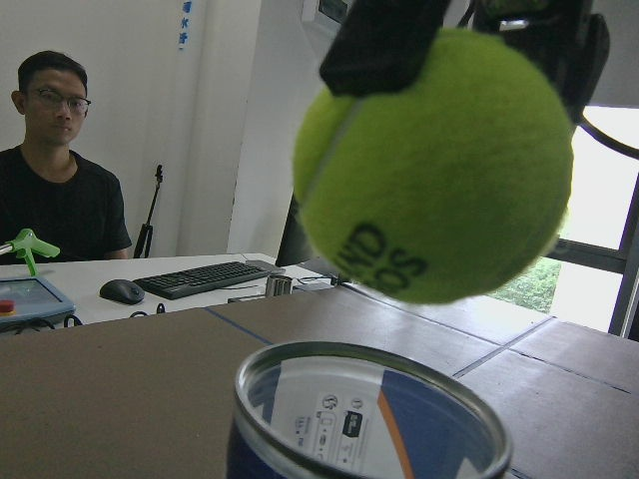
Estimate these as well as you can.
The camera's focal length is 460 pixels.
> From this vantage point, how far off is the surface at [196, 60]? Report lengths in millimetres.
around 2515 millimetres
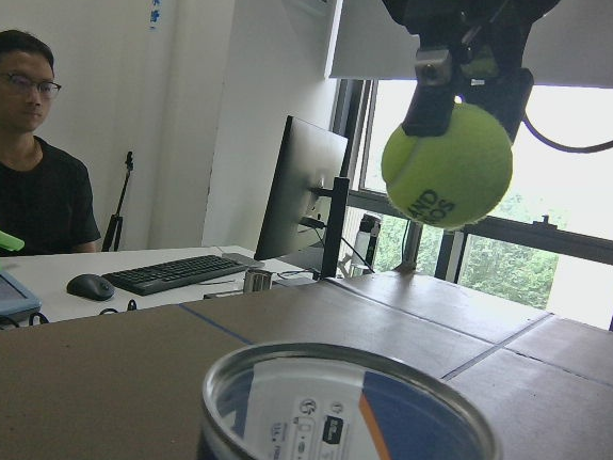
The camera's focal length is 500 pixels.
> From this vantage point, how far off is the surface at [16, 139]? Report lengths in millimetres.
around 1343 millimetres
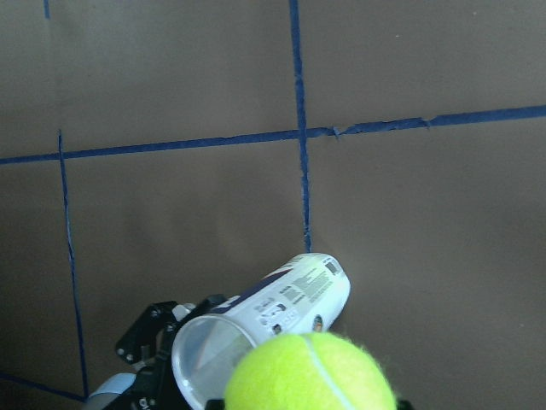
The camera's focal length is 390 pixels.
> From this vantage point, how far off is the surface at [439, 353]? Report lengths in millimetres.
around 399 millimetres
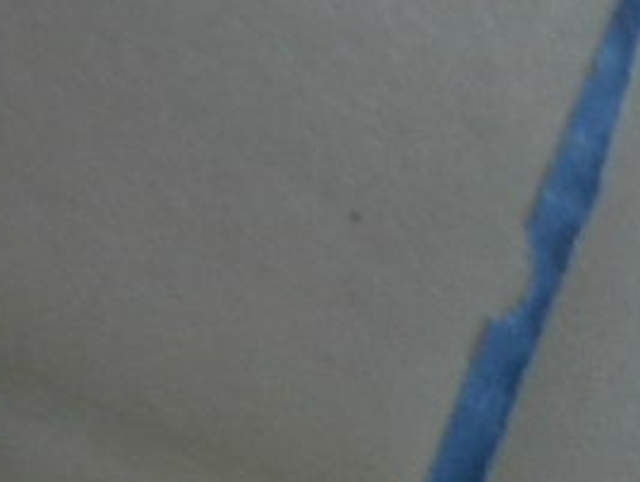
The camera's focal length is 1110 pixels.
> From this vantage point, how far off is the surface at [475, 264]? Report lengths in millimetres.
around 204 millimetres
